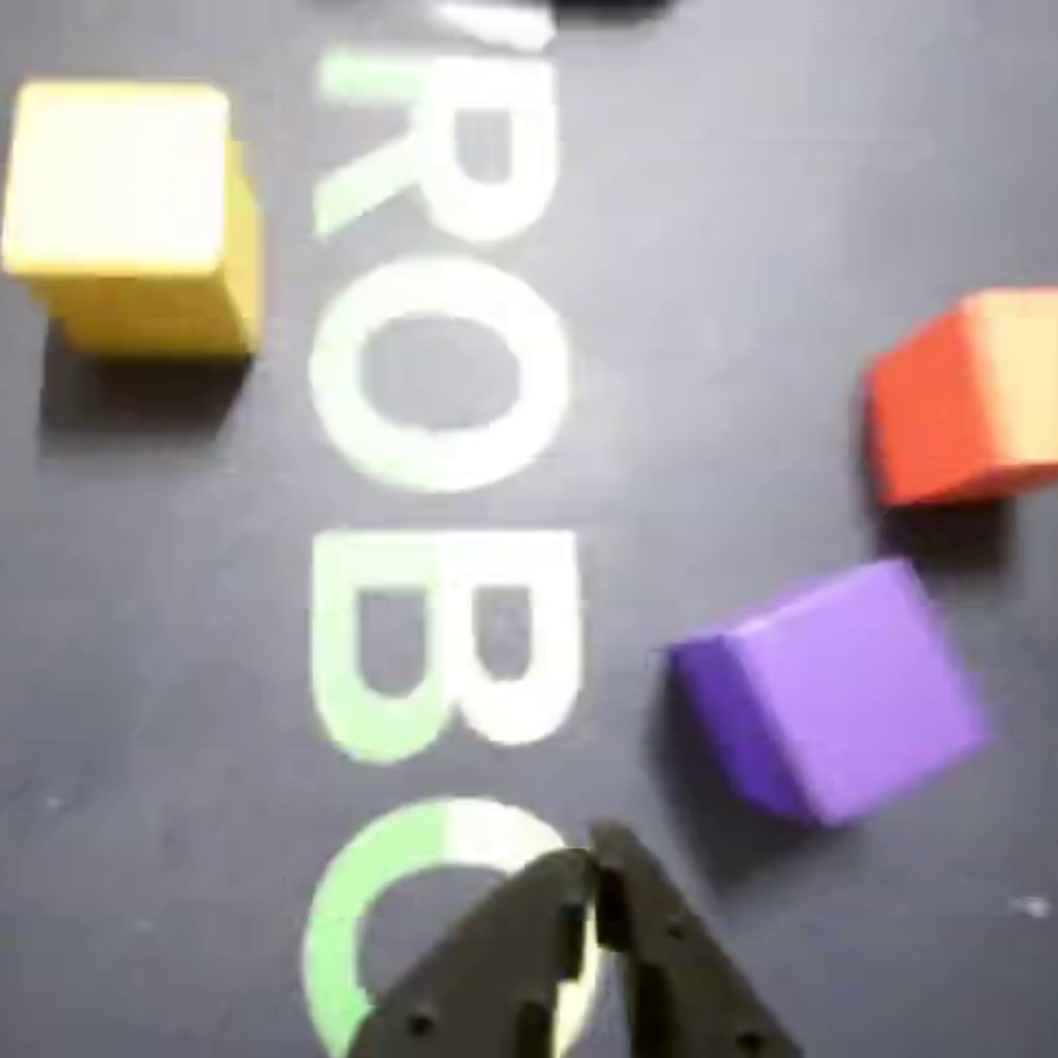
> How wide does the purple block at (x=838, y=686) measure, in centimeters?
About 3.6 cm across.
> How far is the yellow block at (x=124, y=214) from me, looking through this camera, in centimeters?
8.6 cm, roughly.
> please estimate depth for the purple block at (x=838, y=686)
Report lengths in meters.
Estimated at 0.096 m.
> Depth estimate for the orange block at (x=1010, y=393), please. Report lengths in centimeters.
The camera is 10.5 cm from the orange block at (x=1010, y=393).
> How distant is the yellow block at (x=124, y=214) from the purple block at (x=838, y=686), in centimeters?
My estimate is 10.1 cm.
